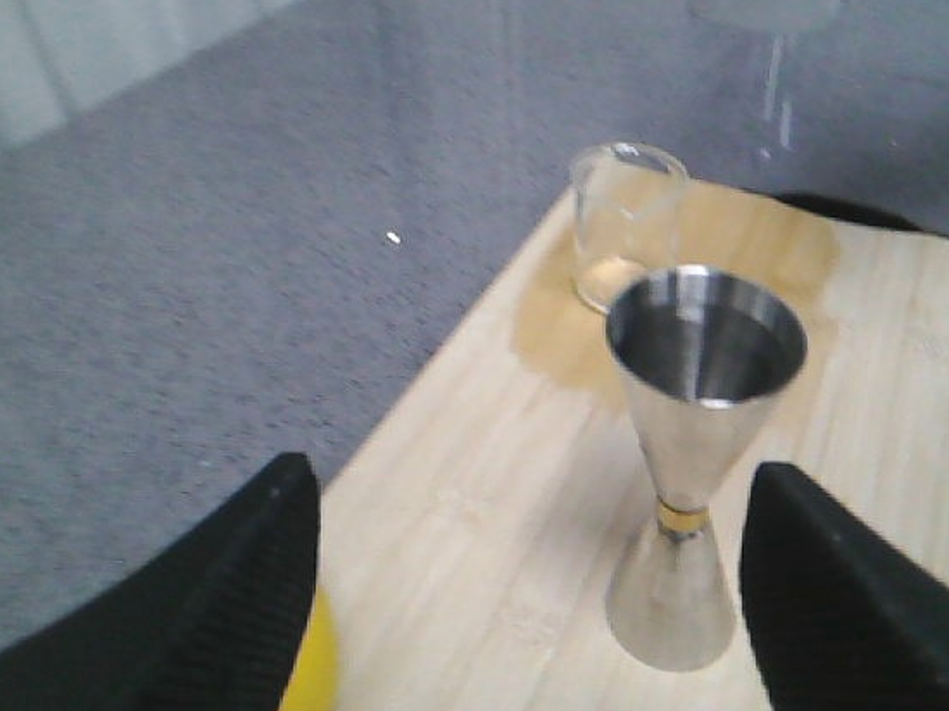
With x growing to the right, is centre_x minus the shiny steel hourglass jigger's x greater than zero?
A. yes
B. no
B.
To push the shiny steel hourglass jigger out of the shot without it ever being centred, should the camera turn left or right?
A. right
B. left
B.
